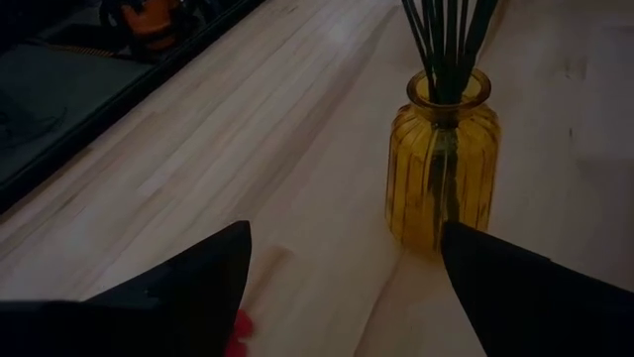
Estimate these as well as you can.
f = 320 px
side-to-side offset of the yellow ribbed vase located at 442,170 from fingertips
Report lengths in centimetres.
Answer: 5.4 centimetres right
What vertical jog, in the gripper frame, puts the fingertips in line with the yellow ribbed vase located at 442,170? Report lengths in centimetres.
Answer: 0.4 centimetres up
